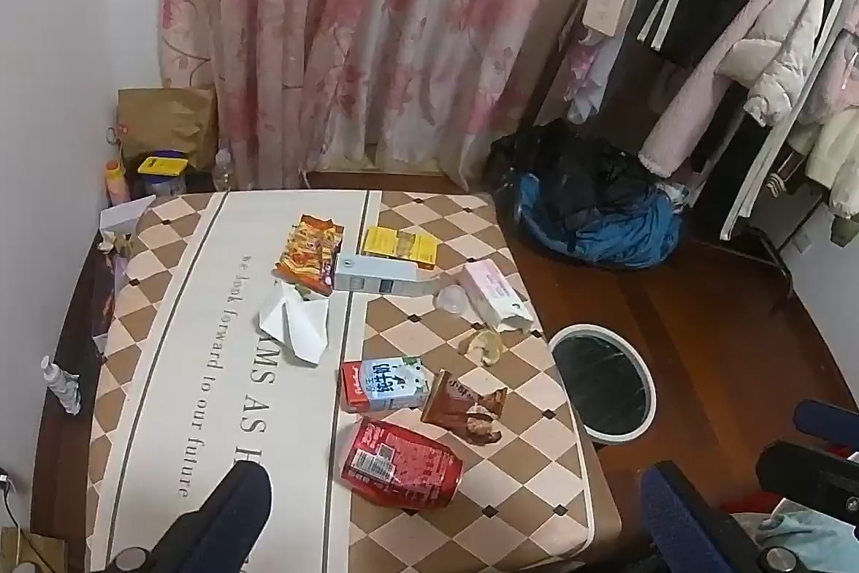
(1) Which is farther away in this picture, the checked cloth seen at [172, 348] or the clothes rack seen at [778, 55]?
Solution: The clothes rack is the farther one.
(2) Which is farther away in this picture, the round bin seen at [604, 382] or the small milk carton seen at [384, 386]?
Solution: The round bin is the farther one.
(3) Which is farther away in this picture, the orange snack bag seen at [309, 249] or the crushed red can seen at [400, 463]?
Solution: The orange snack bag is the farther one.
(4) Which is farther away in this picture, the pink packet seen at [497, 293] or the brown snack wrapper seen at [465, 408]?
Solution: The pink packet is the farther one.
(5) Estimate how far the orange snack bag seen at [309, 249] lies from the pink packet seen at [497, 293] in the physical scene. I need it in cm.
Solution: approx 24.8 centimeters
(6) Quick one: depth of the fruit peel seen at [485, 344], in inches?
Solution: That's 21.8 inches.
